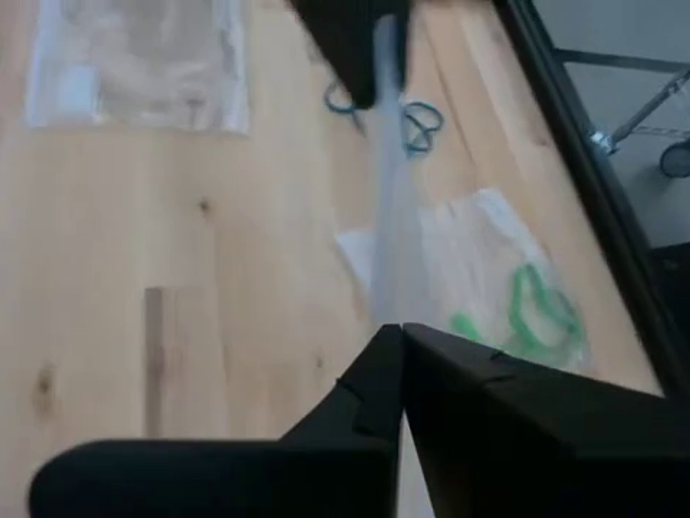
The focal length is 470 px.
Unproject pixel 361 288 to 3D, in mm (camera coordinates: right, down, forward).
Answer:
(12, 21, 324)

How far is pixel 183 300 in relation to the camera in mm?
293

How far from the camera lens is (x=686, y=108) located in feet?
3.805

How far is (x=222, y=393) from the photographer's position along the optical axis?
10.76 inches

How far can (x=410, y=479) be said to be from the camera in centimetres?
27.5

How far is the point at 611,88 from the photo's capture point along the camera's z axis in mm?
1748

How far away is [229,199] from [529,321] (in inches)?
9.30

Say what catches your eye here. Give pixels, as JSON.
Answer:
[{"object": "light green rubber bands", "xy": [535, 312]}]

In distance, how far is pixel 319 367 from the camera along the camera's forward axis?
0.293m

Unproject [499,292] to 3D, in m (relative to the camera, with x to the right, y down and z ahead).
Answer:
(0.116, 0.026, 0.348)

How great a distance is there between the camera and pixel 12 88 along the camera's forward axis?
0.333m

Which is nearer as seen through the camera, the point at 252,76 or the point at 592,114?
the point at 252,76

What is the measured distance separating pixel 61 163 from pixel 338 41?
282 mm

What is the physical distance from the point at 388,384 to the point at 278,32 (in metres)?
0.418

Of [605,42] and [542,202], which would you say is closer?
[542,202]

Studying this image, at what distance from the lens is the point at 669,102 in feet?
3.959

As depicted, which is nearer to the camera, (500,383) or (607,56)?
(500,383)
